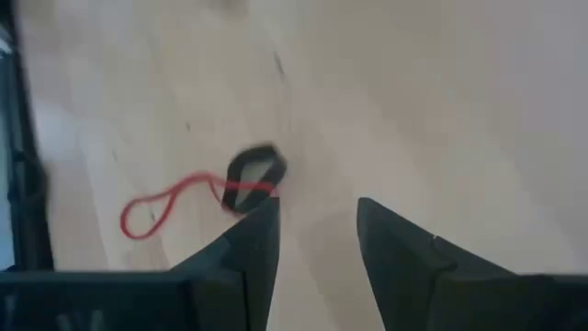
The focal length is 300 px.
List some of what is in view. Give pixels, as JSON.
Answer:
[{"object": "red band", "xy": [188, 181]}]

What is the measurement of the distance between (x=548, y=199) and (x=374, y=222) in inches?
5.98

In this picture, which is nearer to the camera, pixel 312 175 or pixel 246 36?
pixel 312 175

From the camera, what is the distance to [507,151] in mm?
189

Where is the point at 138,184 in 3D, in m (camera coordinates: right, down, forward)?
(-0.126, 0.016, 0.242)

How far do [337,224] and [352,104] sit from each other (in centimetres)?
8.8

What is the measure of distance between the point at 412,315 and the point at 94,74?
335 millimetres

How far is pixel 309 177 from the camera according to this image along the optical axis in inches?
8.35

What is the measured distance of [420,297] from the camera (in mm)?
67

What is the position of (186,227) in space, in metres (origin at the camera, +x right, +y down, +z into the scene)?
(-0.080, 0.047, 0.222)

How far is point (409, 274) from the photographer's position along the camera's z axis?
0.072 m

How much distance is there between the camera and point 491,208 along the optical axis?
18.2 cm

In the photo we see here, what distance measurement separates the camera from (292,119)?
228 millimetres

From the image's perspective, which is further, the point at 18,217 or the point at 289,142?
the point at 18,217

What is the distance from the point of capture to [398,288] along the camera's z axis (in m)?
0.078

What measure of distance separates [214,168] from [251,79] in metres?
0.079

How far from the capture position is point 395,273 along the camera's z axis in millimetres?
79

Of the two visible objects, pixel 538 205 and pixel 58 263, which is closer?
pixel 538 205
